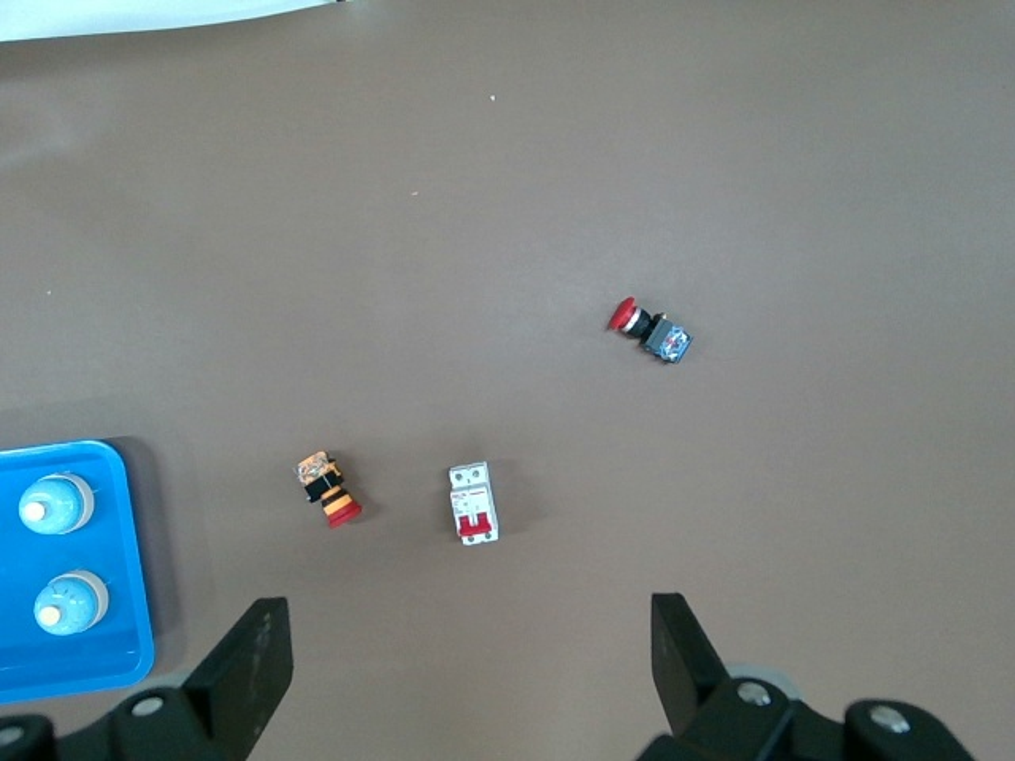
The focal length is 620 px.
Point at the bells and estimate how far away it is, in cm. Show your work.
Pixel: (51, 503)
Endpoints: (57, 473), (57, 535)
Size in pixels = 535 - 473 = 62 px
Physical size ≈ 6.3 cm
Depth = focal length × physical size / size in pixels = 620 × 6.3 / 62 = 63.0 cm
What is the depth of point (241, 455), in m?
0.655
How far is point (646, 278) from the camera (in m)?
0.644
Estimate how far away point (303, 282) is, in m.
0.647
